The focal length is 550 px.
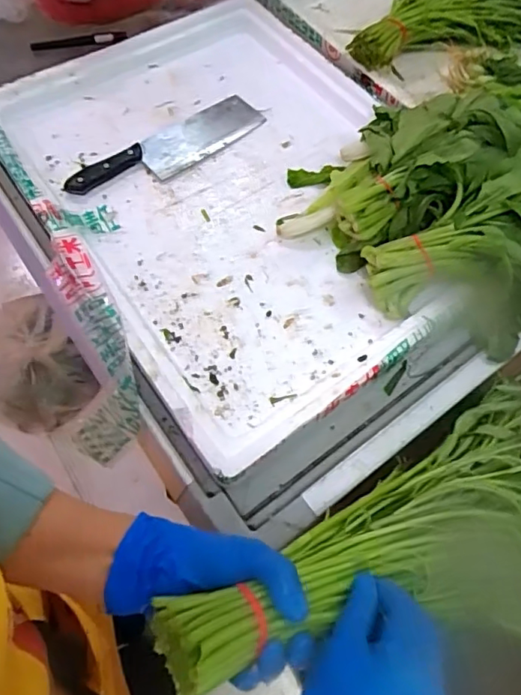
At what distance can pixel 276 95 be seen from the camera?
74.3 cm

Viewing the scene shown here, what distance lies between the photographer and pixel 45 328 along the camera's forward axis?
1.48m

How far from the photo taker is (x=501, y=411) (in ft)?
1.64

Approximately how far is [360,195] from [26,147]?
0.43 meters

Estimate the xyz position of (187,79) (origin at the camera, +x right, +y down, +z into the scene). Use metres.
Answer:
(-0.104, -0.382, 0.748)

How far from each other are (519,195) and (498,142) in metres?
0.07

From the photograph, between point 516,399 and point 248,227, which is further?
point 248,227

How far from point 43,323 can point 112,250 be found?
96.0 centimetres

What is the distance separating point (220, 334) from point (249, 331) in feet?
0.10

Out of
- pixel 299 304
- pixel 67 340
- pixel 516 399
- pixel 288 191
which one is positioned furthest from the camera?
pixel 67 340

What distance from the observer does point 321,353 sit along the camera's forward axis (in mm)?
571

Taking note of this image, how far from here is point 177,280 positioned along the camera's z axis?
1.999ft

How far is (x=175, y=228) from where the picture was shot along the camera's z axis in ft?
2.11

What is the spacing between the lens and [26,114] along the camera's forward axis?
69.8 centimetres

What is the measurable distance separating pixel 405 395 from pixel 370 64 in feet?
1.53

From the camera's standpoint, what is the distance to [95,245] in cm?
62.8

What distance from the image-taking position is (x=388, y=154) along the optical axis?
592 mm

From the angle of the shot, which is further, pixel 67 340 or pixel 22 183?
pixel 67 340

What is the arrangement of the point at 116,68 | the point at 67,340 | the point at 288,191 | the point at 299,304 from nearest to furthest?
the point at 299,304 < the point at 288,191 < the point at 116,68 < the point at 67,340

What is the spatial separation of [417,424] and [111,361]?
0.995ft

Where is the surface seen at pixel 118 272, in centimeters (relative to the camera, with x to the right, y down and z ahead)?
(-15.8, -8.5, 61.2)

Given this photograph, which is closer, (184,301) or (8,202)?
(184,301)

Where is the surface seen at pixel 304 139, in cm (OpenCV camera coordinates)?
(5.9, -28.0, 70.9)
